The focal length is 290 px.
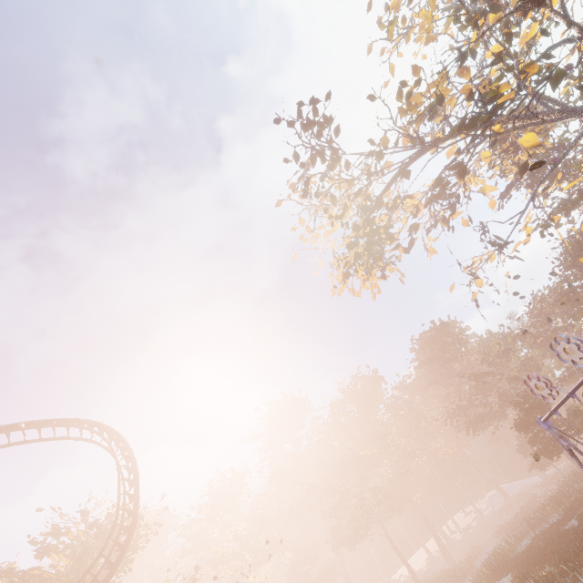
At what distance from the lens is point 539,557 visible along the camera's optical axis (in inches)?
821

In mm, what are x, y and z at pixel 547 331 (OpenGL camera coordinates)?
(40466, -6253, -46000)

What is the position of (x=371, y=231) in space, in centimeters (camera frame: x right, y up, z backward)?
(553, 414, -2022)

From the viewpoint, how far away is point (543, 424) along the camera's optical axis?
40.0 feet

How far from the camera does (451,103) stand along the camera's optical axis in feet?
59.3

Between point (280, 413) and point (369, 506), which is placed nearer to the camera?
point (369, 506)

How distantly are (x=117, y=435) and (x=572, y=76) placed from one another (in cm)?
3692

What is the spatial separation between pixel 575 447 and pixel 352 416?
54487 millimetres

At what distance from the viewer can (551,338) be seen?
4684 centimetres

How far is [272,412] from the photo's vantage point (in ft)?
229

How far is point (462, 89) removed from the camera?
12.2 meters

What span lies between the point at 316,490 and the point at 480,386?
33.3 m

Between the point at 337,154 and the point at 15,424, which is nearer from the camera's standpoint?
the point at 337,154

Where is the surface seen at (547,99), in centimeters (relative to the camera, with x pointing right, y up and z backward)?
(1447, 1082, -1645)

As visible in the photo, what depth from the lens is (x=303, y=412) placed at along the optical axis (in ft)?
228

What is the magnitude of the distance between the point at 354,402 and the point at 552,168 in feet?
193

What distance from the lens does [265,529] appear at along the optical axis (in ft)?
164

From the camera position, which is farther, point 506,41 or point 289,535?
point 289,535

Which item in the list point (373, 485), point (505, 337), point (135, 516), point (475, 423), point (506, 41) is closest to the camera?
point (506, 41)

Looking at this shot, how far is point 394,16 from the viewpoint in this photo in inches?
671

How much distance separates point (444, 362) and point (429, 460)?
34.6 meters

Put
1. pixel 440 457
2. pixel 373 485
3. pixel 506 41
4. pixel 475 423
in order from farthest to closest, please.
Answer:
1. pixel 440 457
2. pixel 373 485
3. pixel 475 423
4. pixel 506 41

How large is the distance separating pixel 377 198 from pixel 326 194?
5450 millimetres
